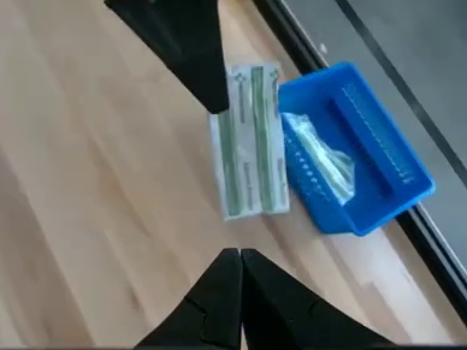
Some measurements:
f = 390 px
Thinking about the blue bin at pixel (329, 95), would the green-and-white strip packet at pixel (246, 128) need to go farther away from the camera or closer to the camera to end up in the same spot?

farther

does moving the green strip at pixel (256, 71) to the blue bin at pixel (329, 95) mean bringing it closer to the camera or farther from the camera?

farther

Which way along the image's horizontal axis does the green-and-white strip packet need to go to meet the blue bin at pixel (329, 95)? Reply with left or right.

right

